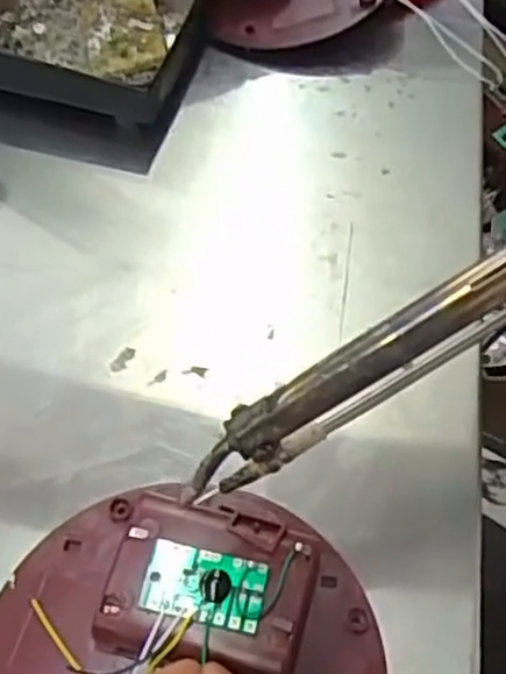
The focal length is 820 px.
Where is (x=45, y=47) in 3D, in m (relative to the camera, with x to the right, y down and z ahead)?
(-0.095, -0.132, 0.386)

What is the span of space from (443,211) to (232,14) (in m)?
0.14

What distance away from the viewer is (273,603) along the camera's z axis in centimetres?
23.7

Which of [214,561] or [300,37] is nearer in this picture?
[214,561]

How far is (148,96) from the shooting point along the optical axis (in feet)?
1.17

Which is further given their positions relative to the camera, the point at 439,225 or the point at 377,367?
the point at 439,225

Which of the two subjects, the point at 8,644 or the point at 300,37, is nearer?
the point at 8,644

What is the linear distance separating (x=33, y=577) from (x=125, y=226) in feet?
0.94

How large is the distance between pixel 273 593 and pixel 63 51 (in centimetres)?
26.8

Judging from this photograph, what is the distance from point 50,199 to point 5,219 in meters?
0.03

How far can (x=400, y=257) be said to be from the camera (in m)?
0.34

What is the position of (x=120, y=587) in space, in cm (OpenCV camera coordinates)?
(-3.9, 7.5, 24.0)

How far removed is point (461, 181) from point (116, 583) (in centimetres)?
23.0

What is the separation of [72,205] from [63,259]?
33 mm

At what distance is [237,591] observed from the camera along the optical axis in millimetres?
238

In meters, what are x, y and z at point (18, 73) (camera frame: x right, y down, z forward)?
(-0.102, -0.114, 0.366)

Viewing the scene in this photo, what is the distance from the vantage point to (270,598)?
23.8cm

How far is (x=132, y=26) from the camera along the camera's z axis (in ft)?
1.25

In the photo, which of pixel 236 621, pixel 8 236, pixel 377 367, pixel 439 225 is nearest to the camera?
pixel 377 367

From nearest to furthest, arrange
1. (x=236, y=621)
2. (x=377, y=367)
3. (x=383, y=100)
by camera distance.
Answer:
(x=377, y=367), (x=236, y=621), (x=383, y=100)

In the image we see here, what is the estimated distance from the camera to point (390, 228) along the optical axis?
34.5 centimetres

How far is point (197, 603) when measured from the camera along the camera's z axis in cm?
23.6

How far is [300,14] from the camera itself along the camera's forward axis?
405mm
